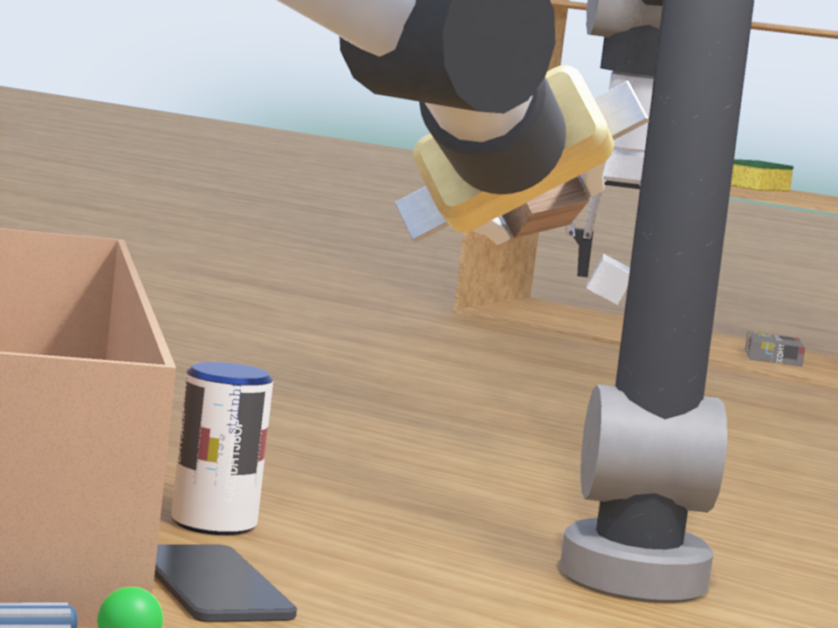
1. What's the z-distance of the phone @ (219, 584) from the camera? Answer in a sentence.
The z-distance from the camera to the phone @ (219, 584) is 130 cm.
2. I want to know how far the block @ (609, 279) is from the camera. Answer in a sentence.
The depth of the block @ (609, 279) is 173 cm.
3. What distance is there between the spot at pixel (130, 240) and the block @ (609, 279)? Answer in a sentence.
The distance from the spot at pixel (130, 240) to the block @ (609, 279) is 152 cm.
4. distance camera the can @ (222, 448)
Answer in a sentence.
Seen from the camera, the can @ (222, 448) lies at a depth of 143 cm.
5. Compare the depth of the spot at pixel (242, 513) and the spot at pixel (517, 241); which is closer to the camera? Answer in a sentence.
Of the spot at pixel (242, 513) and the spot at pixel (517, 241), nearest the camera position is the spot at pixel (242, 513).
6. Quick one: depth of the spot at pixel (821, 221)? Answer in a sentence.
Looking through the camera, the spot at pixel (821, 221) is about 532 cm away.
